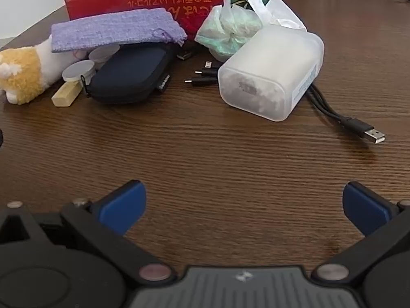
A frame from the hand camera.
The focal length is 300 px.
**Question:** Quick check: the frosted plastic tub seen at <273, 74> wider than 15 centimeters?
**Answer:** Nope

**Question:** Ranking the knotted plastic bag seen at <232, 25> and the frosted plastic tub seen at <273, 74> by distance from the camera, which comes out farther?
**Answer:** The knotted plastic bag

